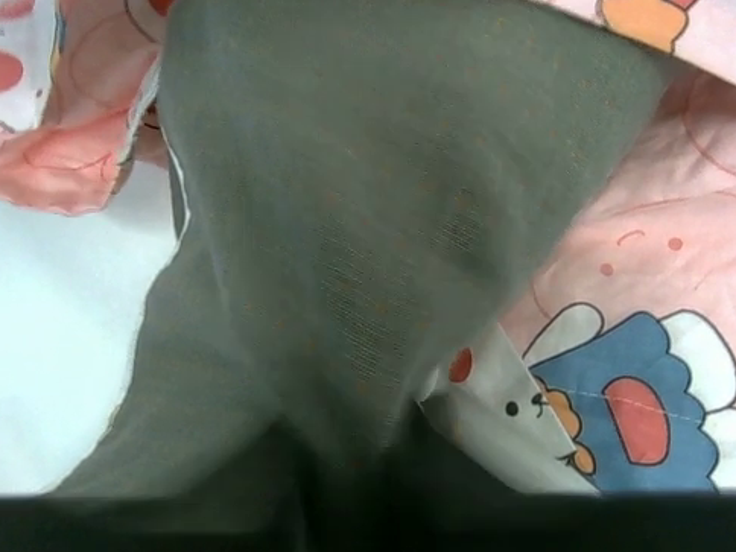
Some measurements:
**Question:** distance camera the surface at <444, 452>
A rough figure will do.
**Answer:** Close to 9 cm.

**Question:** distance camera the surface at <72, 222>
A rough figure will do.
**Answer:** Close to 28 cm.

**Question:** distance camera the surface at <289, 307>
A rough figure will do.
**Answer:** Close to 10 cm.

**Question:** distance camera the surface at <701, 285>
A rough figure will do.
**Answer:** Close to 16 cm.

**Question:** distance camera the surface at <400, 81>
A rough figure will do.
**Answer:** Close to 11 cm.

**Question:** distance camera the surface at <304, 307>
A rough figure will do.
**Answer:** Close to 10 cm.

